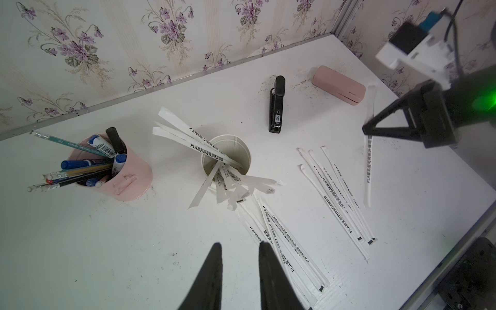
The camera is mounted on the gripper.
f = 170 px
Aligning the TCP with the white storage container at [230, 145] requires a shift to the left.
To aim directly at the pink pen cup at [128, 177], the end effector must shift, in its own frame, down.
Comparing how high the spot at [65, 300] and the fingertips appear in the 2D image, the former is lower.
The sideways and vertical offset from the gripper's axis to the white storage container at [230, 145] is 1.2 in to the left and 2.4 in down.
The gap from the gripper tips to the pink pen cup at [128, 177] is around 11.6 in.
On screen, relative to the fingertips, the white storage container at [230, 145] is higher.
